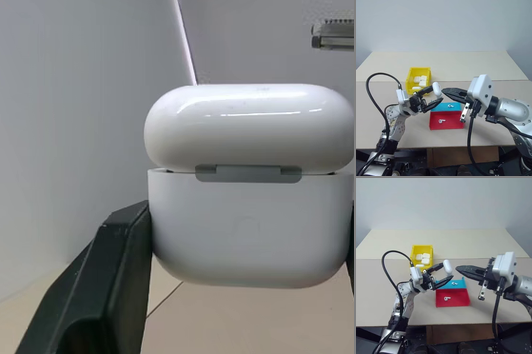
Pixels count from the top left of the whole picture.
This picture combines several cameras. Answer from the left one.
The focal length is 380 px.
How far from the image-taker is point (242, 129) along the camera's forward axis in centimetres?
7.8

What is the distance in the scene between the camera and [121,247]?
74 millimetres

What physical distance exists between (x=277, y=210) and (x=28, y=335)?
0.177ft

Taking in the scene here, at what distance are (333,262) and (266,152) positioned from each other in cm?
3.0

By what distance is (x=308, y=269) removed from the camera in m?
0.081

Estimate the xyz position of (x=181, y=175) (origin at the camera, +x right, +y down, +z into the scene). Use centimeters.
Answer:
(0.1, 0.0, 8.6)

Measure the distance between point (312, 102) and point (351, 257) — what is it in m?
0.039

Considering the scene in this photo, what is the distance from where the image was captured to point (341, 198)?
0.265 ft

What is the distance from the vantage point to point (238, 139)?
0.258 feet

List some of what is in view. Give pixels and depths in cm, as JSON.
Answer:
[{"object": "case", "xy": [248, 193], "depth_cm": 8.3}]

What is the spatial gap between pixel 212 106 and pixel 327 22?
107 mm

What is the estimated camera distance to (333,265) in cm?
8.2

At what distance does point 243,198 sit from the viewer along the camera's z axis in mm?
83

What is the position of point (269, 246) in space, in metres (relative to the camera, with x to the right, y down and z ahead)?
(0.021, 0.016, 0.083)

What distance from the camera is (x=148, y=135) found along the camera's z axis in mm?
85
